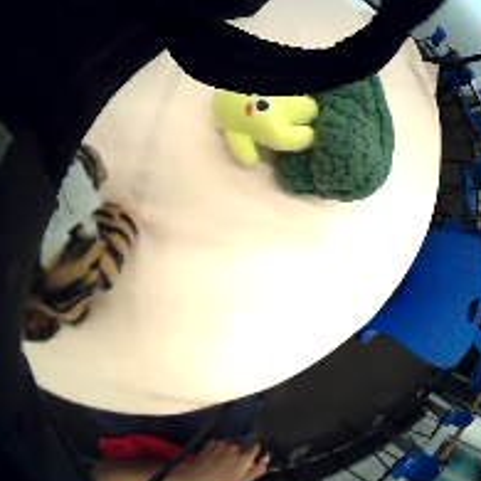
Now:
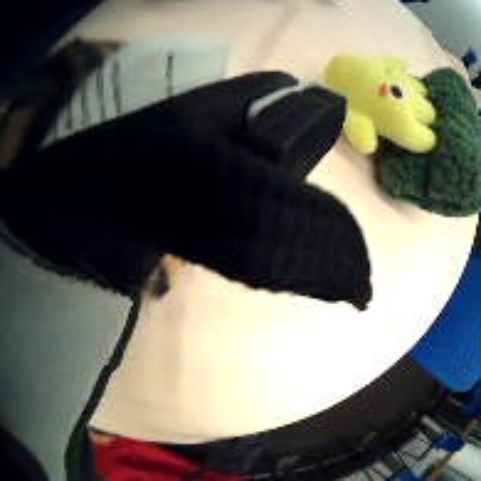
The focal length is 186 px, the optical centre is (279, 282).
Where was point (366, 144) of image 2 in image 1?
[248, 156]
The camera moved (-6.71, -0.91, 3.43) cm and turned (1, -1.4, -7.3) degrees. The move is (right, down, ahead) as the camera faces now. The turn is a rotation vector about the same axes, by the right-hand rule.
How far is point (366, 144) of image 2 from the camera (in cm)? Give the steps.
In image 1: (248, 156)
Lens distortion: too large to triangulate
Depth by eye ≈ 10.1 cm
